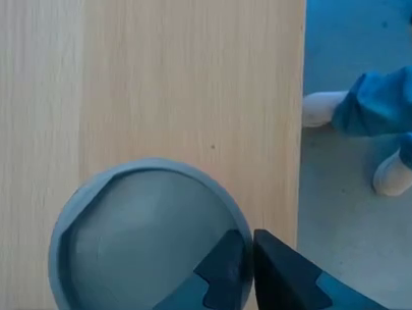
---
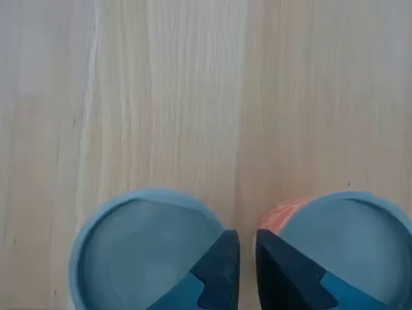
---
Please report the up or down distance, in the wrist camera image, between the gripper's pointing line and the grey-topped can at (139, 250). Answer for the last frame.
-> 16 mm down
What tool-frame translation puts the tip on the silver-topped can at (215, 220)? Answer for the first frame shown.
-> 9 mm left, 5 mm up and 7 mm forward
